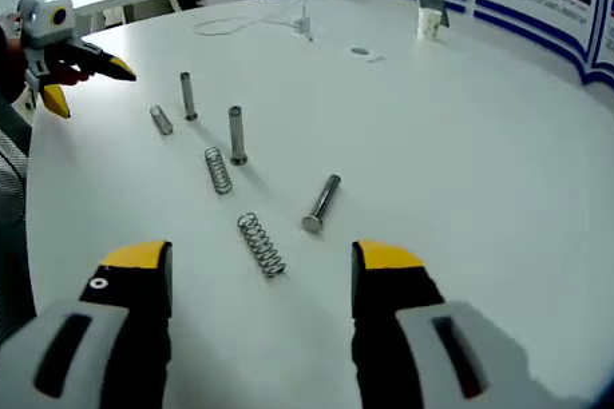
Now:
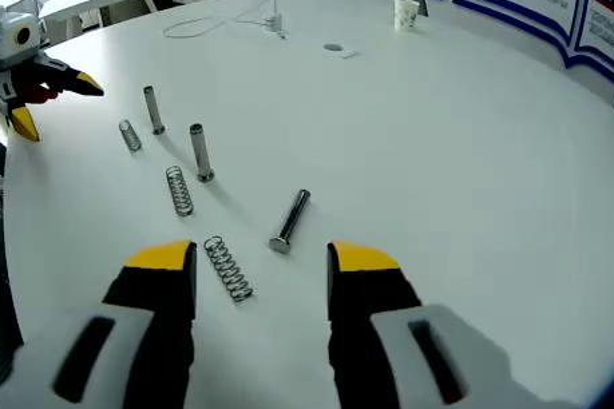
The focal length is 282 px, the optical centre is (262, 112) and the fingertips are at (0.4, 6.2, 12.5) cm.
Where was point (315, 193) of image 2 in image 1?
[343, 178]
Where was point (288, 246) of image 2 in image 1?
[320, 225]
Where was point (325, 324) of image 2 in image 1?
[350, 320]
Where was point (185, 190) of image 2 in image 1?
[224, 170]
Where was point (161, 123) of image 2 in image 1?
[194, 110]
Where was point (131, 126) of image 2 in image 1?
[163, 111]
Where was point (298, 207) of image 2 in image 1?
[330, 191]
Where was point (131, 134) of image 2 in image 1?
[163, 118]
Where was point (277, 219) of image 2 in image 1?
[309, 201]
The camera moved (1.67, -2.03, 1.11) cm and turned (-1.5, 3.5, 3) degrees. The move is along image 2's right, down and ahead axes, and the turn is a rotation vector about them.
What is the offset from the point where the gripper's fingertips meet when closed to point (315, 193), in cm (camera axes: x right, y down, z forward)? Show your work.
Same point in image 1: (343, 178)
Lens distortion: small
Corrected for the turn = (343, 178) rotated by (1.5, -3.5, -3) degrees = (327, 166)
Disparity in y = 166 - 193 = -27 px
Pixels from centre = 166 - 112 = 54 px
Depth = (focal length * move down - pixels from centre * move ahead) / disparity = (282 * (-2.03) - 54 * 1.11) / (-27) = (-572.46 - 59.94) / (-27) = -632.4 / (-27) = 23.4 cm
Right of the camera: about 4.5 cm
Down from the camera: about 7.0 cm
From the fingertips = (right, down, depth) - fingertips = (4.5, 7.0, 23.4) - (0.4, 6.2, 12.5) = (4.1, 0.8, 10.9) cm
Between the fingers? no
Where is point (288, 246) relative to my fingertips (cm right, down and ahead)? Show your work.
Same point in image 1: (320, 225)
Lens distortion: too large to triangulate
Depth by eye: about 18.5 cm
Right of the camera: about 1.8 cm
Down from the camera: about 9.6 cm
From the fingertips = (right, down, depth) - fingertips = (1.8, 9.6, 18.5) - (0.4, 6.2, 12.5) = (1.4, 3.4, 6.0) cm
Between the fingers? no
